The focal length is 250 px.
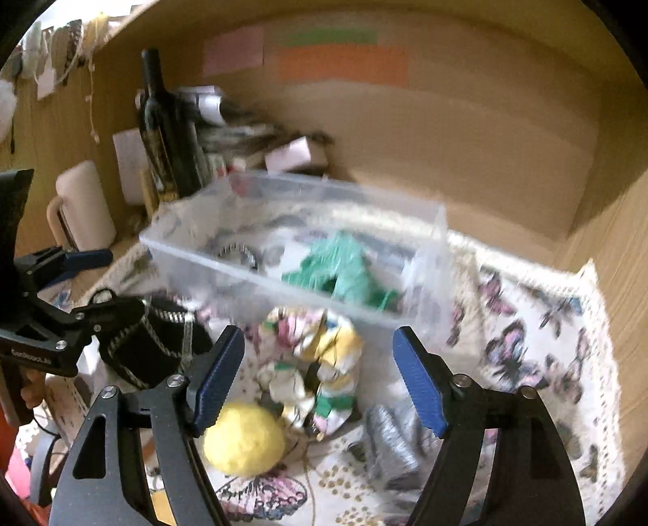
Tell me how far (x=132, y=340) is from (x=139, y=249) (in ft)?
0.660

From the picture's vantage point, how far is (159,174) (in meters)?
0.279

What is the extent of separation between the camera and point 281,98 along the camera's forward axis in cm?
33.7

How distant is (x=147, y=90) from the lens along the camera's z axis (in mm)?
216

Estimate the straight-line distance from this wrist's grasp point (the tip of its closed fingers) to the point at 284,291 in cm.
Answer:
3.5

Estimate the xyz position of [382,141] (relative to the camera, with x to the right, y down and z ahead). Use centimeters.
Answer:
(9.4, -18.6, 32.6)

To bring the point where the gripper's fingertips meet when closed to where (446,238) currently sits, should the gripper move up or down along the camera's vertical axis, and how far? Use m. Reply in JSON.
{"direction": "up", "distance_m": 0.061}

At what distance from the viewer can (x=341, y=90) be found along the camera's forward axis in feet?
0.980

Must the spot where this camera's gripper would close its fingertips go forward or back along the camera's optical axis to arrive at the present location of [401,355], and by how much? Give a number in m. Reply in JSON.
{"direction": "back", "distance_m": 0.027}

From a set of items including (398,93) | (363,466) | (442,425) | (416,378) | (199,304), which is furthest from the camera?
(398,93)

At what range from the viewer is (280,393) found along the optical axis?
14.1 centimetres

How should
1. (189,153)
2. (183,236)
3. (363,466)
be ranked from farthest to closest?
(189,153)
(183,236)
(363,466)

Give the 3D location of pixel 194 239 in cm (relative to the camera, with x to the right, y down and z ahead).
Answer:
(-14.5, -3.3, 26.5)

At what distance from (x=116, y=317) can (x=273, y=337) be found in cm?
10.2

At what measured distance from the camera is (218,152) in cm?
30.9

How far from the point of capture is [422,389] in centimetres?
7.7

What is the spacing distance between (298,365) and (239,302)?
69 millimetres

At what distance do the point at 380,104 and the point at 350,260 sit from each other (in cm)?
24.9

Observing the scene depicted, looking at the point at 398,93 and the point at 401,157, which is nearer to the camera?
the point at 398,93

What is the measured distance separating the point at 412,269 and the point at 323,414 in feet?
0.609

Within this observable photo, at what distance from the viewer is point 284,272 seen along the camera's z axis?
0.841 ft

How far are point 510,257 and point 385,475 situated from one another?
0.304 m

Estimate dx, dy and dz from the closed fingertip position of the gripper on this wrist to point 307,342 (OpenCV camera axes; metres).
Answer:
(-0.007, 0.004, 0.002)

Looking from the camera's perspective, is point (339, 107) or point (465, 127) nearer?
point (465, 127)

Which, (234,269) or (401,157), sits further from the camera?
(401,157)

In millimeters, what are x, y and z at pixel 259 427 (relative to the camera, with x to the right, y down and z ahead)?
(-32, 88, 115)

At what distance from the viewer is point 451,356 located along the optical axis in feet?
0.592
